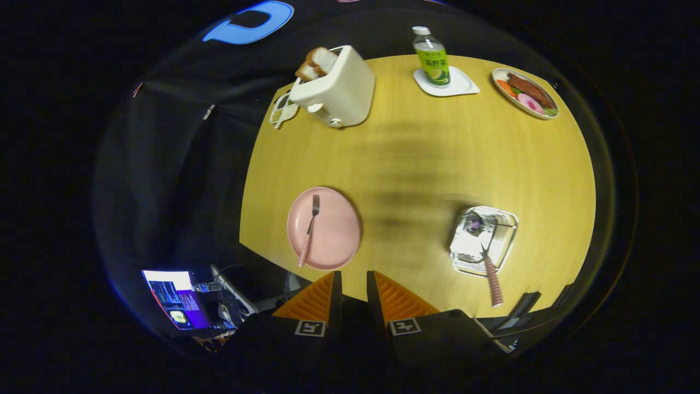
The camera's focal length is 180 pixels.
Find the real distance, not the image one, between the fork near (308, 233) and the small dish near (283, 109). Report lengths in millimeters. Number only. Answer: 547
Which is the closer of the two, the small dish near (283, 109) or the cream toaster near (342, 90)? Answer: cream toaster
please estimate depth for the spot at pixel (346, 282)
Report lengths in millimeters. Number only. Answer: 393
